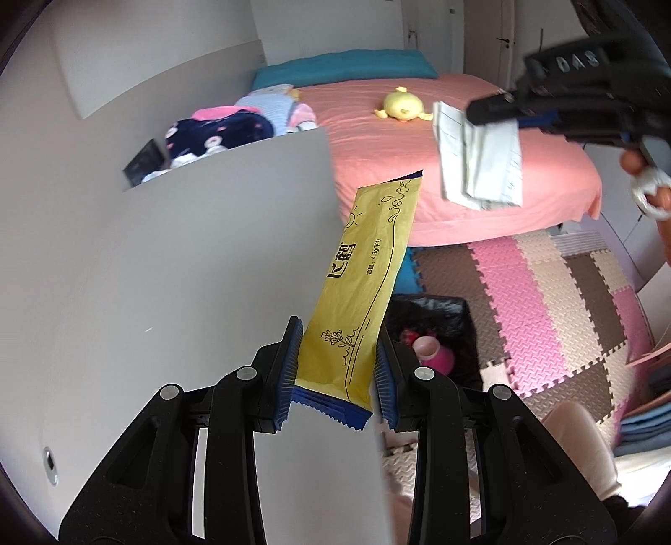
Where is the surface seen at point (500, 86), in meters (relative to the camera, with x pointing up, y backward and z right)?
(1.921, -1.813, 1.717)

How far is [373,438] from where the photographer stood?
0.471 ft

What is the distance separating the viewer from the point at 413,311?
77.8 cm

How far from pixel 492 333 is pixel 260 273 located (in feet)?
3.117

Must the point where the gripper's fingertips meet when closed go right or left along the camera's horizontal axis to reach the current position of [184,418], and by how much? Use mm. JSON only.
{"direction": "left", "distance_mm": 46}

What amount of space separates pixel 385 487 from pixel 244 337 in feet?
0.516

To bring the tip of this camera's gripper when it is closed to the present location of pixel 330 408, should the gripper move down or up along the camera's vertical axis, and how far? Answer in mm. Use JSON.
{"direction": "down", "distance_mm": 23}

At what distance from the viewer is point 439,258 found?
1096 millimetres

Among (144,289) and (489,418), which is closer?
(489,418)

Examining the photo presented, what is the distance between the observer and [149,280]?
251 mm

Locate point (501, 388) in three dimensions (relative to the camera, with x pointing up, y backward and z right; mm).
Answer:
(-37, -62, 51)

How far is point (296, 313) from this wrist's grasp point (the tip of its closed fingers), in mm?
83

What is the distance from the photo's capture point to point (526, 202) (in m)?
0.892

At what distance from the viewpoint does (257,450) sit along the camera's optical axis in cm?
14.4

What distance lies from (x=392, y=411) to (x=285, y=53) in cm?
302.2

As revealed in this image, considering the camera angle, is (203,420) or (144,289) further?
(144,289)

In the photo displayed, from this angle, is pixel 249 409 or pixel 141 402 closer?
pixel 249 409

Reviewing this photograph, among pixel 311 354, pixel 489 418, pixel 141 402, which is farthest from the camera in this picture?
pixel 141 402

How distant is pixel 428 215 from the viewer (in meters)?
0.938

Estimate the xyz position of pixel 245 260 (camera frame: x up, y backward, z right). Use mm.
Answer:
(8, -247, -92)

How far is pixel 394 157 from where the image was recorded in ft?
2.675

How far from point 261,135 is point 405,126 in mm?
678

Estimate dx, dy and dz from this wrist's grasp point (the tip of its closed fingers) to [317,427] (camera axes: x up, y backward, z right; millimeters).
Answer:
(-73, -21, -13)

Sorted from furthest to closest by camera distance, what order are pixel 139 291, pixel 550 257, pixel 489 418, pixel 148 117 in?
1. pixel 550 257
2. pixel 148 117
3. pixel 139 291
4. pixel 489 418

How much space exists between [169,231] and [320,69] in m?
1.779

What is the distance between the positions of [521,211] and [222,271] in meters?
1.197

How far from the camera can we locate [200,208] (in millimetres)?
315
